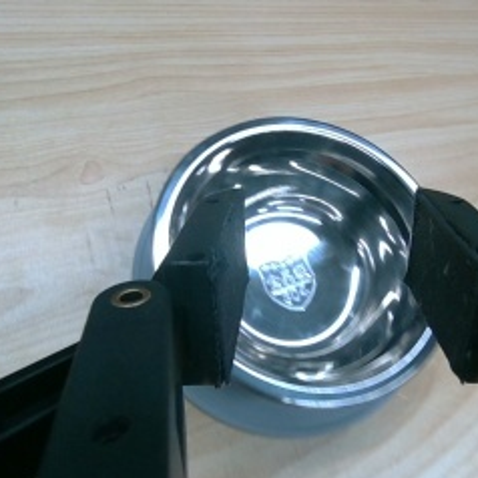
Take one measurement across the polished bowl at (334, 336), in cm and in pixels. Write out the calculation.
Real span ≈ 15.0 cm
Opposite edges: (262, 119), (298, 432)
Span in pixels = √((298 - 262)² + (432 - 119)²) = 315 px
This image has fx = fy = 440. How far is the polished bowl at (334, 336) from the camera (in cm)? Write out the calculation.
Distance from the camera = focal length × real span / span in pixels = 440 × 15.0 / 315 = 21.0 cm
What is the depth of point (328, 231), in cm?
24.6
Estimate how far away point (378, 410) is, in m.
0.220
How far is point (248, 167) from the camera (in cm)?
21.7
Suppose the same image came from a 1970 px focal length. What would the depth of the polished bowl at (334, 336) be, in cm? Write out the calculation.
Distance from the camera = focal length × real span / span in pixels = 1970 × 15.0 / 315 = 93.8 cm
